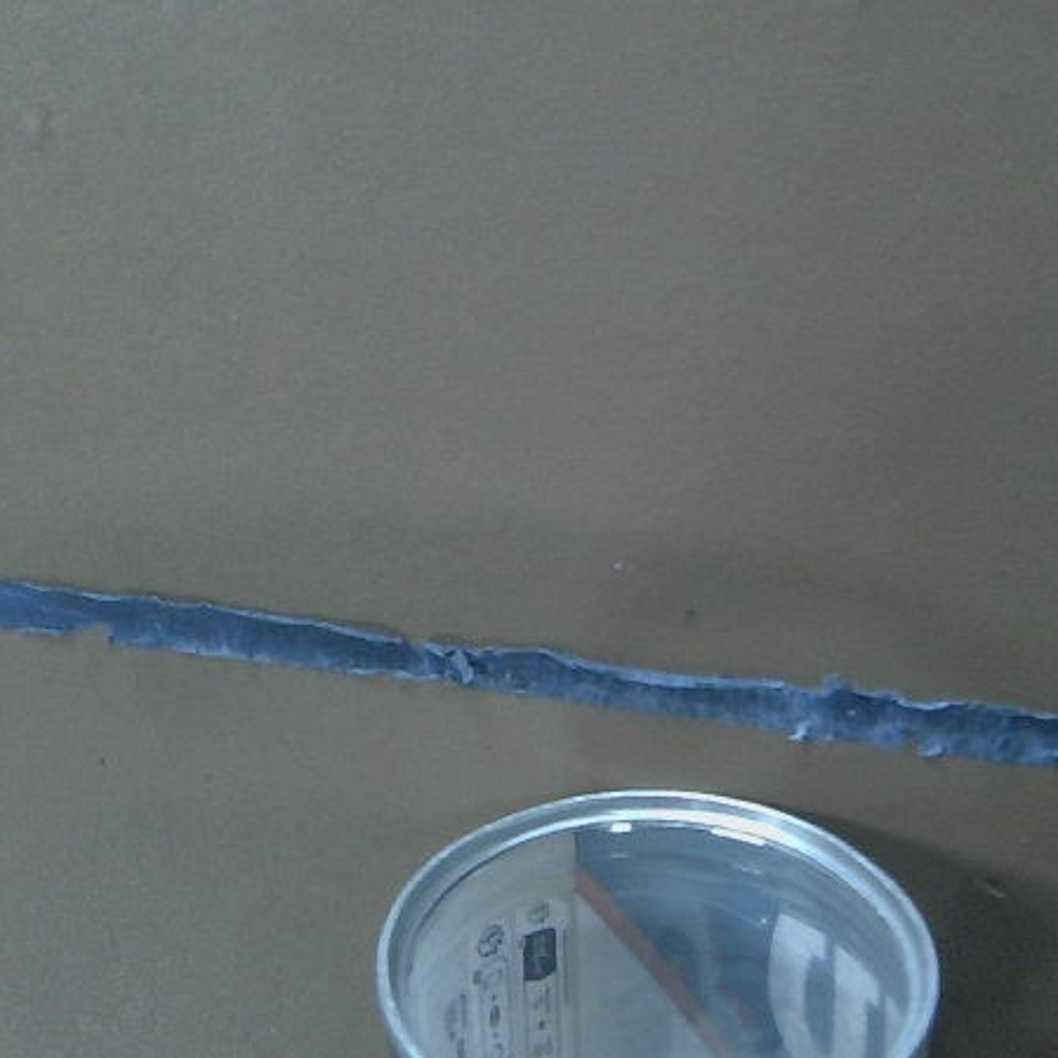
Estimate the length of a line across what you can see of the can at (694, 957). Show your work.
Physical span ≈ 8.1 cm
Edge pixels: (378, 957), (936, 957)
Span in pixels = 936 − 378 = 558 px
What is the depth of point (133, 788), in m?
0.203
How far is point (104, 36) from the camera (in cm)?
16.3
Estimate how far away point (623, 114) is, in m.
0.157
